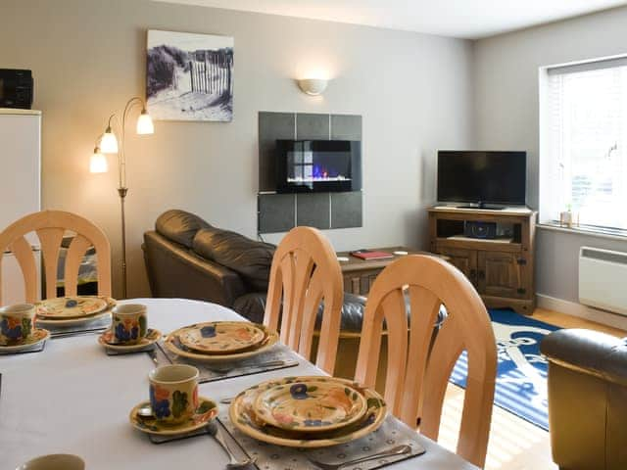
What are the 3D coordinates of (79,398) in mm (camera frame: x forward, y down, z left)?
(1202, 318, 456)

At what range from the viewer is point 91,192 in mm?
4352

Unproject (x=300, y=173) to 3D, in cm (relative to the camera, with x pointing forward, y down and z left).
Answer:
(501, -50, 11)

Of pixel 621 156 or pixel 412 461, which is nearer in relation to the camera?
pixel 412 461

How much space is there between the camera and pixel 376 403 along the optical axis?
1088 millimetres

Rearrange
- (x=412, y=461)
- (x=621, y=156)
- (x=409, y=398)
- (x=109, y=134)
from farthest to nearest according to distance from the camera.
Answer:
(x=621, y=156)
(x=109, y=134)
(x=409, y=398)
(x=412, y=461)

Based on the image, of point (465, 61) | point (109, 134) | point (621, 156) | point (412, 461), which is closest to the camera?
point (412, 461)

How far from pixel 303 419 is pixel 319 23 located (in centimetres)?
454

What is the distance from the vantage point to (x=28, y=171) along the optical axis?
3463 mm

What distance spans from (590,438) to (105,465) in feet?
6.24

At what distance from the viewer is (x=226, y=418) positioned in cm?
109

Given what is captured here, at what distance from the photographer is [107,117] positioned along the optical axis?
4348 millimetres

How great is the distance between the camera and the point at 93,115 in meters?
4.30

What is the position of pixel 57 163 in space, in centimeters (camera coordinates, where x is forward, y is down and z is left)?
(423, -49, 176)

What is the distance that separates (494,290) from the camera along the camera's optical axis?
17.3 ft

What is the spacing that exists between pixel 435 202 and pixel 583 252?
57.5 inches

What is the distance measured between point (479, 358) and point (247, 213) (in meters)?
3.97

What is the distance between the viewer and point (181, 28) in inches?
178

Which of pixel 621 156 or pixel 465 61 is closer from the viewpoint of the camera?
pixel 621 156

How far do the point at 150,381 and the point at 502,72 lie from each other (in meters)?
5.37

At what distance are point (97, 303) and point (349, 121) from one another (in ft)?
12.5

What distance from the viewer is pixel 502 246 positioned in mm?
5176

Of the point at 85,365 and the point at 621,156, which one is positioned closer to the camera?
the point at 85,365
